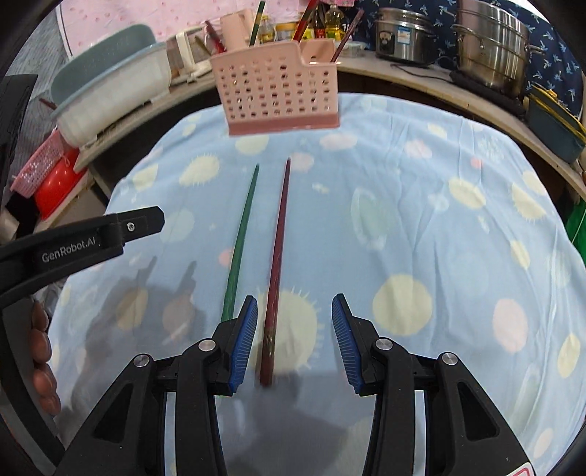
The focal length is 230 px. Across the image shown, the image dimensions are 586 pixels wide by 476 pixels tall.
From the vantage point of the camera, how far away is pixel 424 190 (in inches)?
8.19

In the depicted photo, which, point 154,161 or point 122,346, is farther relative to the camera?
point 154,161

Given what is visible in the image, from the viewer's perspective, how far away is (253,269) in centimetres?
18.2

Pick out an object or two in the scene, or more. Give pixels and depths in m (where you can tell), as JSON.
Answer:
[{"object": "green chopstick", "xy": [242, 234], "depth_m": 0.204}, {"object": "blue-grey basin", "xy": [110, 84]}, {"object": "rice cooker", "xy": [402, 37]}, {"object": "blue spotted cloth", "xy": [421, 220], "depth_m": 0.188}, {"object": "dark red chopstick", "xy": [278, 242], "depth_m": 0.193}, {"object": "pink perforated utensil holder", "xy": [277, 92], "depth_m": 0.274}]

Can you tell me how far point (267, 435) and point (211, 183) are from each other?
0.267m

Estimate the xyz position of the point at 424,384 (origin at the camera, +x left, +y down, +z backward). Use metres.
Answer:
(-0.047, 0.050, -0.061)

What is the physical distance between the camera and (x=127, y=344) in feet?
0.489

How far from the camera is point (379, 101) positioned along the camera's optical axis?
0.320m

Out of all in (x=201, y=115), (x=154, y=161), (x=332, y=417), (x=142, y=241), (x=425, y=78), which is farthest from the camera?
(x=425, y=78)

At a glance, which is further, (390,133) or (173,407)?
(390,133)

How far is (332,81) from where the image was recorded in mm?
258

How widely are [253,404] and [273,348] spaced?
42 millimetres

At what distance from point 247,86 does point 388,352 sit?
1.164 ft

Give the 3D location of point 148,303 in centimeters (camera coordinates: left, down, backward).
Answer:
(13.5, 5.3, -17.3)

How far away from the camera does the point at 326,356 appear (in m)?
0.136

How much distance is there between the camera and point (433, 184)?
21.1 centimetres

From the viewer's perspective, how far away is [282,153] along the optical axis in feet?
0.909

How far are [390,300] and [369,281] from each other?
0.022 metres
